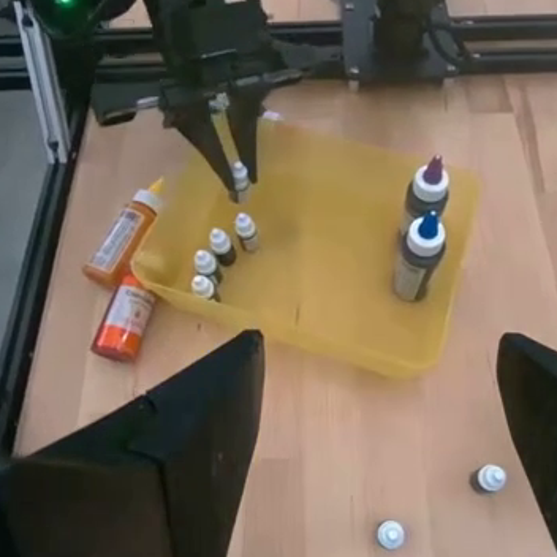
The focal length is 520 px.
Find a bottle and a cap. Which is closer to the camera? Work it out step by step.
Bottle: pixel (106, 269), depth ~ 44.8 cm
Cap: pixel (391, 530), depth ~ 36.6 cm
Compare the depths: 36.6 < 44.8
Answer: cap
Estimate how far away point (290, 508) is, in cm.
39.0
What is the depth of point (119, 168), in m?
0.538
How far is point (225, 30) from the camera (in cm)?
37.6
